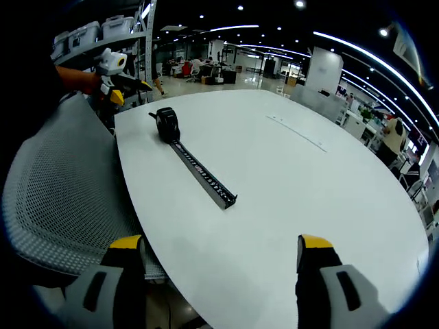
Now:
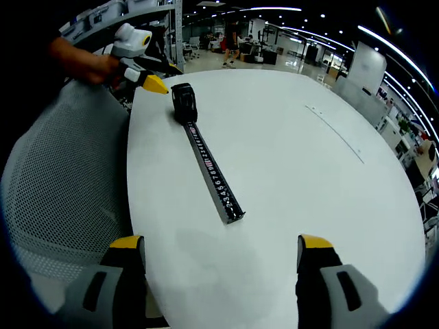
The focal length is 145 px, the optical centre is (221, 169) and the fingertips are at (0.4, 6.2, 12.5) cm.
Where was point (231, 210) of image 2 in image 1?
[225, 197]
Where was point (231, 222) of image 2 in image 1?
[227, 207]
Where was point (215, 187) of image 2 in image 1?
[208, 184]
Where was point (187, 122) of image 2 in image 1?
[172, 140]
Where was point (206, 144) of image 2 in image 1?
[192, 155]
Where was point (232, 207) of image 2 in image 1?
[225, 195]
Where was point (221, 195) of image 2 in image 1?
[215, 189]
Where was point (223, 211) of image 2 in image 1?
[220, 199]
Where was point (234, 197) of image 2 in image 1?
[225, 187]
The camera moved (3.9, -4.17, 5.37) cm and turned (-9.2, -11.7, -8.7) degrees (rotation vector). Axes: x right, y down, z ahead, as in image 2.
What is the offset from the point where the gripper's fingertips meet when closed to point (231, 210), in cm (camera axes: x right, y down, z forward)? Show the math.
Same point in image 1: (225, 197)
Lens distortion: small
Corrected for the turn = (225, 197) rotated by (9.2, 11.7, 8.7) degrees = (252, 176)
Parallax in y = 176 - 210 = -34 px
Pixels from centre = 176 - 169 = 7 px
Depth = (focal length * move down - pixels from centre * move ahead) / parallax = (145 * (-4.17) - 7 * 5.37) / (-34) = (-604.65 - 37.59) / (-34) = -642.24 / (-34) = 18.9 cm
Right of the camera ~ 1.3 cm
Down from the camera ~ 5.5 cm
Offset = (right, down, depth) - fingertips = (1.3, 5.5, 18.9) - (0.4, 6.2, 12.5) = (0.9, -0.7, 6.4) cm
Between the fingers? no
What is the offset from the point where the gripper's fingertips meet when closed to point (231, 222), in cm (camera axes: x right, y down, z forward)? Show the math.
Same point in image 1: (227, 207)
Lens distortion: small
Corrected for the turn = (227, 207) rotated by (9.2, 11.7, 8.7) degrees = (253, 186)
Parallax in y = 186 - 222 = -36 px
Pixels from centre = 186 - 169 = 17 px
Depth = (focal length * move down - pixels from centre * move ahead) / parallax = (145 * (-4.17) - 17 * 5.37) / (-36) = (-604.65 - 91.29) / (-36) = -695.94 / (-36) = 19.3 cm
Right of the camera ~ 1.4 cm
Down from the camera ~ 7.5 cm
Offset = (right, down, depth) - fingertips = (1.4, 7.5, 19.3) - (0.4, 6.2, 12.5) = (1.0, 1.3, 6.8) cm
Between the fingers? no
